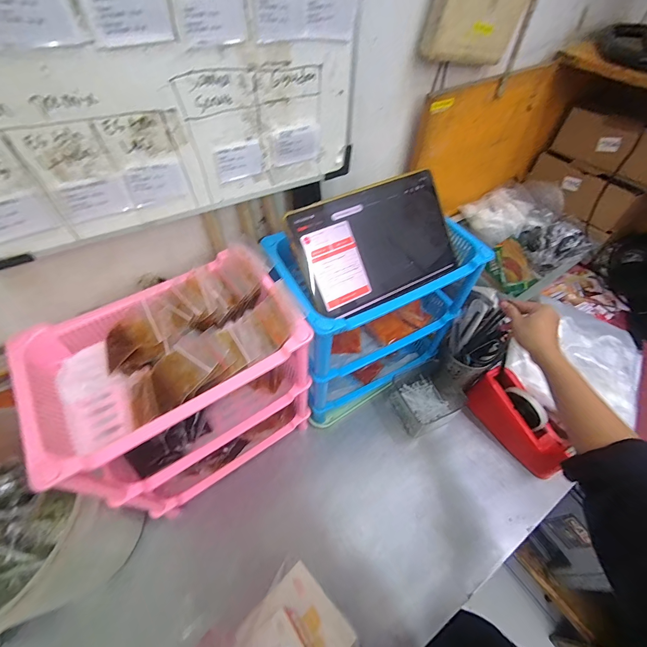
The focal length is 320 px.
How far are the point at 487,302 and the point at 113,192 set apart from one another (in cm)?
60.2

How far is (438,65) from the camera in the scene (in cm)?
55.4

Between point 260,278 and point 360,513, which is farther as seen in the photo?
point 360,513

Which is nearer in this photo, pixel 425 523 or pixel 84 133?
pixel 84 133

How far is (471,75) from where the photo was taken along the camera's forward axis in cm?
67.0

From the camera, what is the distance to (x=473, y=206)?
33.58 inches

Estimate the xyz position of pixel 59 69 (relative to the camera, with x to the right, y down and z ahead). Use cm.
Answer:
(-23.7, -22.8, 28.8)

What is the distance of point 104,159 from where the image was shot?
0.347 metres

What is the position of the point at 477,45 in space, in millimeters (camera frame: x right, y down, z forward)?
(264, -476, 550)

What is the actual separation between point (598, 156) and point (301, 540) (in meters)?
1.164

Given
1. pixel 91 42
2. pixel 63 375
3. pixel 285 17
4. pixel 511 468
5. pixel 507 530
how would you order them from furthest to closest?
pixel 511 468 → pixel 507 530 → pixel 63 375 → pixel 285 17 → pixel 91 42

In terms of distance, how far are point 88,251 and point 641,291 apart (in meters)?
1.217

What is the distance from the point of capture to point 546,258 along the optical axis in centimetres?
81.8

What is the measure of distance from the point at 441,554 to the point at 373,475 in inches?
6.30

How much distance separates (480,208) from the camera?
849 mm

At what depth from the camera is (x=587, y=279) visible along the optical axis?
0.889m

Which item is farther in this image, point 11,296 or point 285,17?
point 11,296

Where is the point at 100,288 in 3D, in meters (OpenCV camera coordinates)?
(-0.337, -0.053, 0.487)

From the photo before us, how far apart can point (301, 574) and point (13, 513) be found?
44.6cm

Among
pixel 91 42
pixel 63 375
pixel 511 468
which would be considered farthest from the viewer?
pixel 511 468

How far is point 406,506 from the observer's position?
0.584 m

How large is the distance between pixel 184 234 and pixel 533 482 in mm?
768

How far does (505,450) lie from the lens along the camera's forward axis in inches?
25.63
